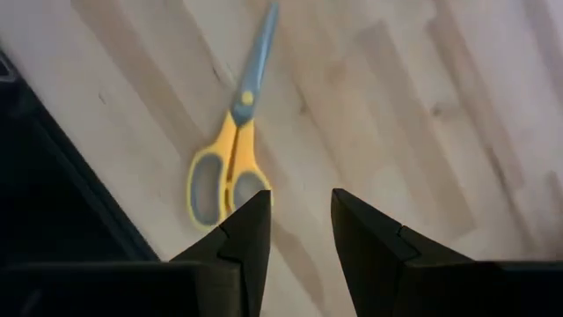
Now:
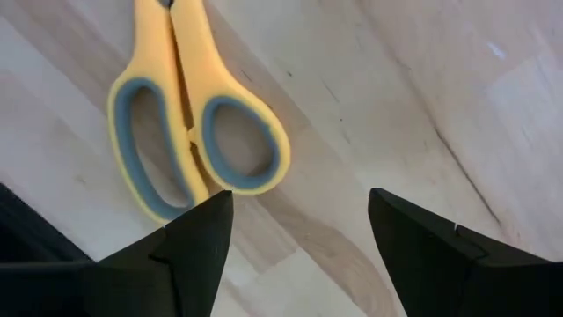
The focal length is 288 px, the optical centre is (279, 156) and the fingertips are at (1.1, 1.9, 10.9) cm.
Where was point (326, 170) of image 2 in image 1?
[292, 207]
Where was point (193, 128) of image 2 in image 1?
[230, 182]
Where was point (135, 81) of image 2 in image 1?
[211, 155]
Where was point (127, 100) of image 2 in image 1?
[202, 163]
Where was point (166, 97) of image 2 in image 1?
[223, 165]
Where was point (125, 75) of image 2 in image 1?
[207, 150]
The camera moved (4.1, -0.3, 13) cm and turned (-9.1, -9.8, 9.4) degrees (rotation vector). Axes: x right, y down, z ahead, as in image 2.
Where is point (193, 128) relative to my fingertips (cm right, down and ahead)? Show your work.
Same point in image 1: (230, 182)
Lens distortion: small
With the camera's turn undone = (230, 182) rotated by (9.1, 9.8, -9.4) degrees = (281, 140)
Disparity in x = 281 − 193 = 88 px
Pixels from centre = 281 − 279 = 2 px
Depth = (focal length × move right − pixels from centre × move ahead) ÷ disparity = (288 × 4.1 − 2 × 13) ÷ 88 = (1180.8 − 26) ÷ 88 = 1154.8 ÷ 88 = 13.1 cm
Right of the camera = (x − centre x) × depth ÷ focal length = (193 − 279) × 13.1 ÷ 288 = -3.9 cm
Down from the camera = (y − centre y) × depth ÷ focal length = (128 − 156) × 13.1 ÷ 288 = -1.3 cm
From the fingertips = (right, down, depth) − fingertips = (-3.9, -1.3, 13.1) − (1.1, 1.9, 10.9) = (-5.0, -3.2, 2.2) cm
Would the fingertips close on that exact spot? no
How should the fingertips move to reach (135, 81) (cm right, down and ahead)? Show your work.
Same point in image 1: (211, 155)
Lens distortion: small
With the camera's turn undone = (211, 155) rotated by (9.1, 9.8, -9.4) degrees = (258, 117)
Disparity in x = 258 − 135 = 123 px
Pixels from centre = 258 − 279 = -21 px
Depth = (focal length × move right − pixels from centre × move ahead) ÷ disparity = (288 × 4.1 − (-21) × 13) ÷ 123 = (1180.8 − (-273)) ÷ 123 = 1453.8 ÷ 123 = 11.8 cm
Right of the camera = (x − centre x) × depth ÷ focal length = (135 − 279) × 11.8 ÷ 288 = -5.9 cm
Down from the camera = (y − centre y) × depth ÷ focal length = (81 − 156) × 11.8 ÷ 288 = -3.1 cm
From the fingertips = (right, down, depth) − fingertips = (-5.9, -3.1, 11.8) − (1.1, 1.9, 10.9) = (-7.0, -5.0, 0.9) cm
Would the fingertips close on that exact spot? no
